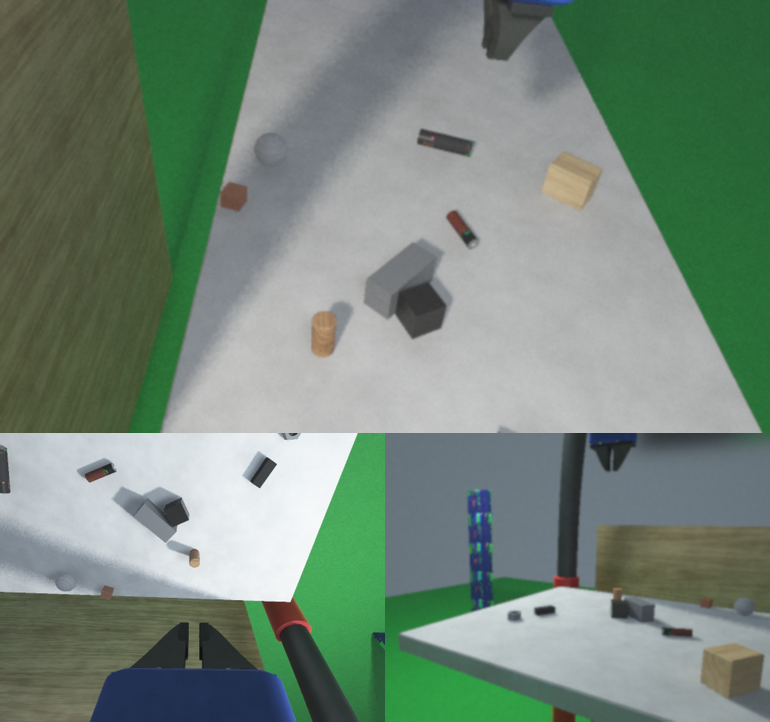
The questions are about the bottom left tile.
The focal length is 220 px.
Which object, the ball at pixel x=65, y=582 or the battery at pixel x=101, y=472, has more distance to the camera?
the ball
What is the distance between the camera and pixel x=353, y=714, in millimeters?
375 mm
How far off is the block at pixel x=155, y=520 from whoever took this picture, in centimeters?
38.1 cm
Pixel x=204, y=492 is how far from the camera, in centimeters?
38.9 cm
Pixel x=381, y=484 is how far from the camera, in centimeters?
122.9 cm
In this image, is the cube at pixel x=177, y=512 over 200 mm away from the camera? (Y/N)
Y
